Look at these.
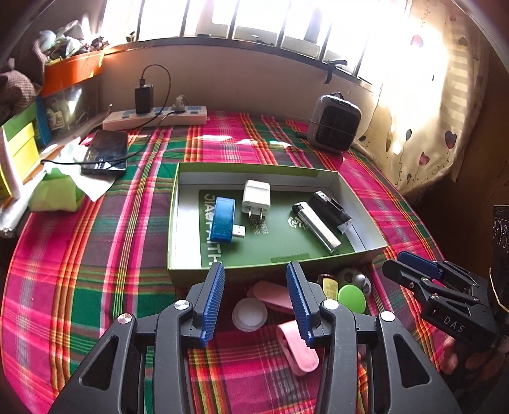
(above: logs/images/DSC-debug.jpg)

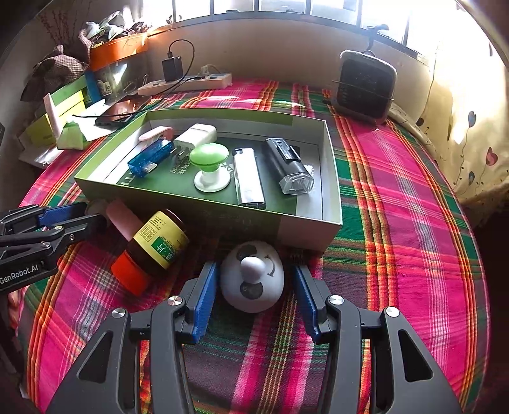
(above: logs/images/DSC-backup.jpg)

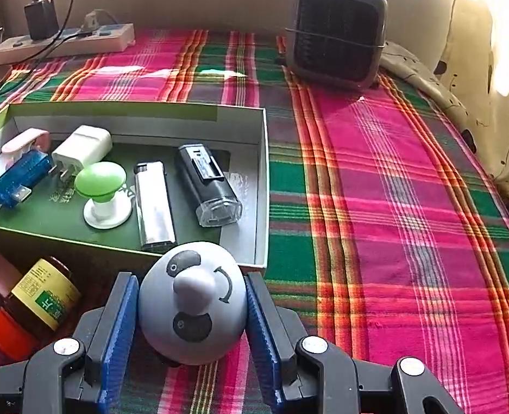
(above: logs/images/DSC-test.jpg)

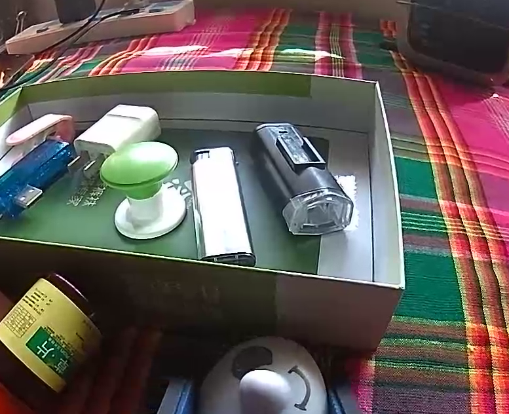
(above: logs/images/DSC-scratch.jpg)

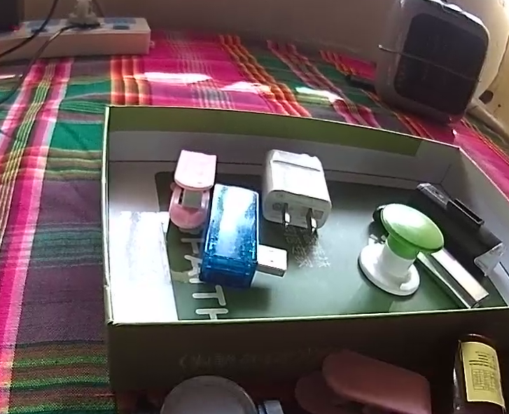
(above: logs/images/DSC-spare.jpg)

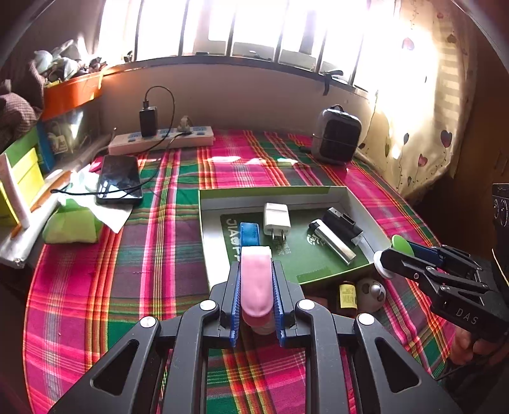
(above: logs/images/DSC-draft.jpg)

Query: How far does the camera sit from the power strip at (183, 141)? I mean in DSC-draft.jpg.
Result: 400 mm
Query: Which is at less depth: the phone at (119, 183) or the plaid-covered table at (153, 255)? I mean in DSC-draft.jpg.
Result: the plaid-covered table
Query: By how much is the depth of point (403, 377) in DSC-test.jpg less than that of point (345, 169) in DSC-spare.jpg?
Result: 209 mm
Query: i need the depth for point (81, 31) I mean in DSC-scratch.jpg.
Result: 444 mm
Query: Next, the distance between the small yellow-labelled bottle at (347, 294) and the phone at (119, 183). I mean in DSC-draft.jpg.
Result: 343 mm
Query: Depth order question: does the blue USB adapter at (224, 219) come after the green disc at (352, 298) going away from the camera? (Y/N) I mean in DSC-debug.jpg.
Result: Y
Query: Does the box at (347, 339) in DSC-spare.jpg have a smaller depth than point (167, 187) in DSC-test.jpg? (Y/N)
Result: Y
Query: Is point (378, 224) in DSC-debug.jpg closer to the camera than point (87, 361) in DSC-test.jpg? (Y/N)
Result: N
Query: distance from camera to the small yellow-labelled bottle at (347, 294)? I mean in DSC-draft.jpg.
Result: 168 mm
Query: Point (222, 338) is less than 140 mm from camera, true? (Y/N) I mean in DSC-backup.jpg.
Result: Y
